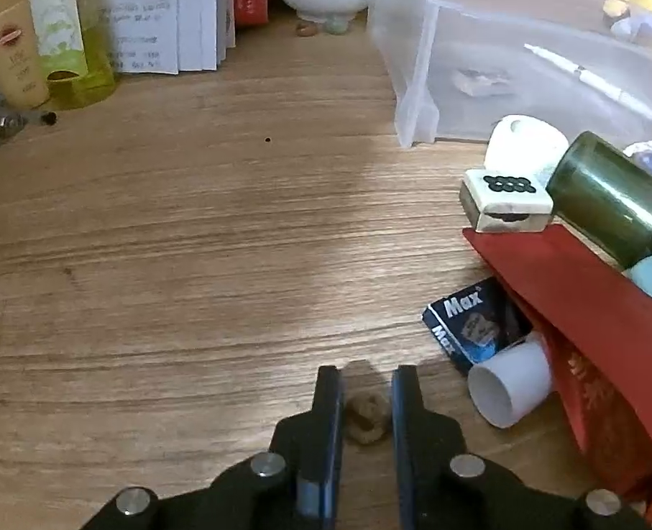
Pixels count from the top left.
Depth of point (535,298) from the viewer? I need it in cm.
The depth is 12.7 centimeters.

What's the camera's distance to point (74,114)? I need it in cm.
Its depth is about 23.7 centimeters.

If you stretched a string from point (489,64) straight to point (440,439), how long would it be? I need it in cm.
Roughly 16.7 centimeters in a straight line.

